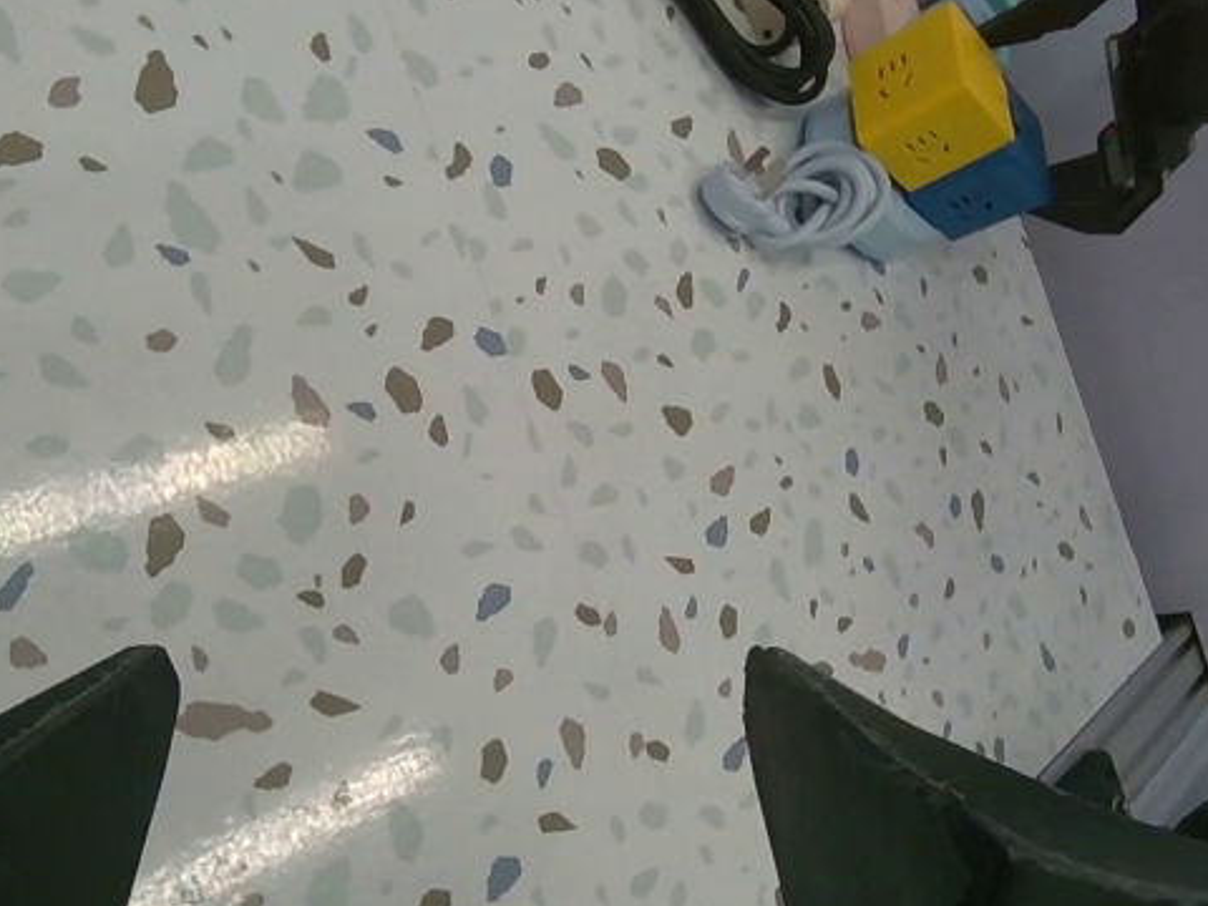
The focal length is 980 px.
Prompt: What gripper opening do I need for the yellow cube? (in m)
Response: 0.08m

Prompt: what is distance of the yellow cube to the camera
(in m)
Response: 0.49m

